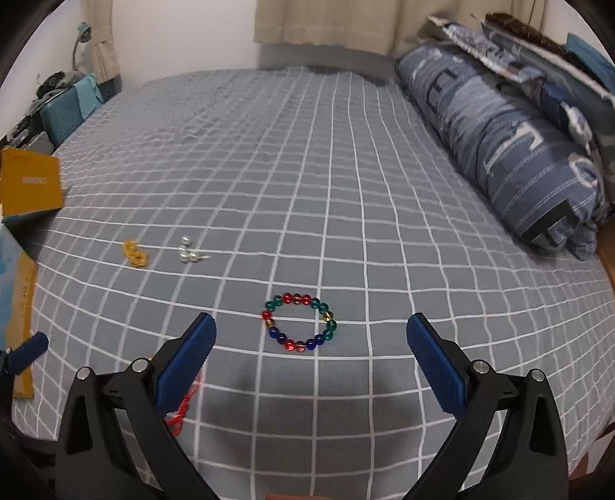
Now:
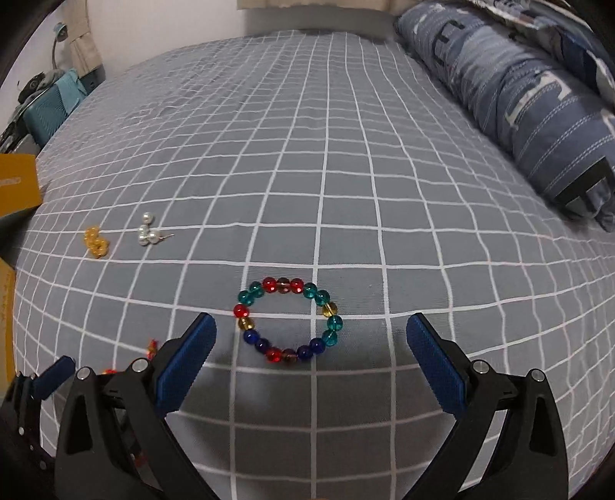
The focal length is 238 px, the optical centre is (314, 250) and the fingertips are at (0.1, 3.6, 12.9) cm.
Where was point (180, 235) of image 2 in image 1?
[216, 258]
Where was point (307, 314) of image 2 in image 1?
[312, 319]
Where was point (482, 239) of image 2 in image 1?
[444, 272]
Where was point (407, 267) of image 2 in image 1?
[383, 290]
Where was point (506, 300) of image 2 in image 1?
[460, 317]
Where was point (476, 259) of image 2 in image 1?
[437, 286]
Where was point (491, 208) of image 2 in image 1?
[456, 247]
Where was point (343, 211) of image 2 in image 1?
[339, 249]
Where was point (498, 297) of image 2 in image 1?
[453, 314]
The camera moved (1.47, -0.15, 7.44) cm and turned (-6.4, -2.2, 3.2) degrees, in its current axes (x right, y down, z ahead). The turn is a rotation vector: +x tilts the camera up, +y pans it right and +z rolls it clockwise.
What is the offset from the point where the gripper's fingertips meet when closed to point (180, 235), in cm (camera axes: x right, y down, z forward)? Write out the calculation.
In image 1: (216, 258)
Lens distortion: too large to triangulate
Depth ≈ 18.0 cm
Right of the camera ≈ -11.4 cm
Down from the camera ≈ -1.2 cm
From the fingertips = (right, down, depth) − fingertips = (-11.4, -1.2, 18.0) − (0.1, 3.6, 12.9) = (-11.5, -4.8, 5.1) cm
If I closed now, would that point be between the fingertips? no
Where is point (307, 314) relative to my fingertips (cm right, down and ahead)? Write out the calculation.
In image 1: (312, 319)
Lens distortion: small
Corrected for the turn = (312, 319) rotated by (6.4, 2.2, -3.2) degrees = (324, 291)
Disparity in y = 291 − 314 = -23 px
Pixels from centre = 291 − 250 = 41 px
Depth = (focal length × move down − pixels from centre × move ahead) ÷ disparity = (238 × (-0.15) − 41 × 7.44) ÷ (-23) = (-35.7 − 305.04) ÷ (-23) = -340.74 ÷ (-23) = 14.8 cm
Right of the camera = (x − centre x) × depth ÷ focal length = (307 − 314) × 14.8 ÷ 238 = -0.4 cm
Down from the camera = (y − centre y) × depth ÷ focal length = (314 − 250) × 14.8 ÷ 238 = 4.0 cm
From the fingertips = (right, down, depth) − fingertips = (-0.4, 4.0, 14.8) − (0.1, 3.6, 12.9) = (-0.5, 0.4, 1.9) cm
If I closed now, would that point be between the fingertips? no
